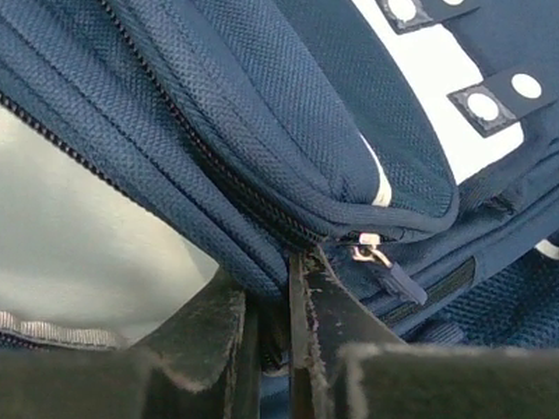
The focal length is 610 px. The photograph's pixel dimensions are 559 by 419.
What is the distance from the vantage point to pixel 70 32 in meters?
0.10

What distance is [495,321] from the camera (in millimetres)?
257

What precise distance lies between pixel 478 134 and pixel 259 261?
0.17 metres

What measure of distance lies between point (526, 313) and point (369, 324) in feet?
0.64

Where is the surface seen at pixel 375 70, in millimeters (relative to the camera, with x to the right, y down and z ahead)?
(36, -53, 225)

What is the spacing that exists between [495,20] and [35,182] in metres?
0.22

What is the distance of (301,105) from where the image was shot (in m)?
0.13

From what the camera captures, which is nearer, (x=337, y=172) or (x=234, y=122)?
(x=234, y=122)

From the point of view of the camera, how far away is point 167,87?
0.346 ft

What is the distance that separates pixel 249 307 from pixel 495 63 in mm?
224

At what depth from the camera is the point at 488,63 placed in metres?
0.28

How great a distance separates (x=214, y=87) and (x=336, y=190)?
1.41 inches

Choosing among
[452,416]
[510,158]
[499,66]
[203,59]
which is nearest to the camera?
[452,416]

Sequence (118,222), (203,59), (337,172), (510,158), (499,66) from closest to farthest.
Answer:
(203,59)
(337,172)
(118,222)
(510,158)
(499,66)

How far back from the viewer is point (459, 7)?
28.3 centimetres

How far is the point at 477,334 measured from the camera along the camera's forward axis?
0.25m

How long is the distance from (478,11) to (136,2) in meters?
0.23

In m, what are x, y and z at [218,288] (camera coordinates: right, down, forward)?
(-0.011, 0.013, 0.105)

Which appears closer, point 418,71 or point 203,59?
point 203,59

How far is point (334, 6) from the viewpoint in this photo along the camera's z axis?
0.760 feet

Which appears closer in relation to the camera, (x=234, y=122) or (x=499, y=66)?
(x=234, y=122)

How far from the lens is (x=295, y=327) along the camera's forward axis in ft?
0.30

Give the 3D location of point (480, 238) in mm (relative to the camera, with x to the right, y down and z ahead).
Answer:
(81, 11, 244)
